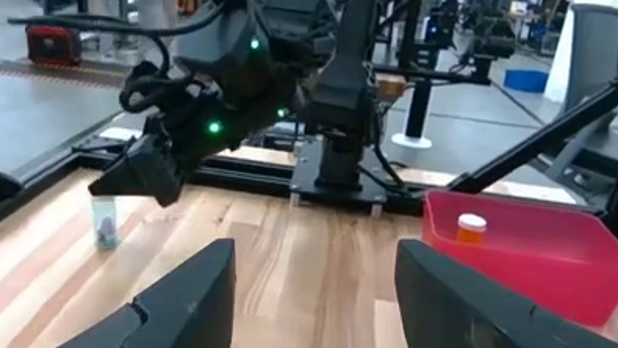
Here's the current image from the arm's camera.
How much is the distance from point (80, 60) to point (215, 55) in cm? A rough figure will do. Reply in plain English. Just about 533 cm.
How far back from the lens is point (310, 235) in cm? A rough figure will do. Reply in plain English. Maybe 61 cm.
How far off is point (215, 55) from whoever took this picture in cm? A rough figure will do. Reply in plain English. Somewhere near 42 cm.
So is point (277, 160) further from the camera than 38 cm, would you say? yes
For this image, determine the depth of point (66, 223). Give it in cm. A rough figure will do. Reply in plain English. Point (66, 223) sits about 56 cm away.
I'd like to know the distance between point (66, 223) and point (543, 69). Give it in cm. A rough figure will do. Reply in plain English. It's about 524 cm.
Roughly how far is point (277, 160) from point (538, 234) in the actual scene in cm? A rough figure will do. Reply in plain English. Somewhere around 38 cm.
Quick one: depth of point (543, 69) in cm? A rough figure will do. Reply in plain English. Somewhere near 503 cm.
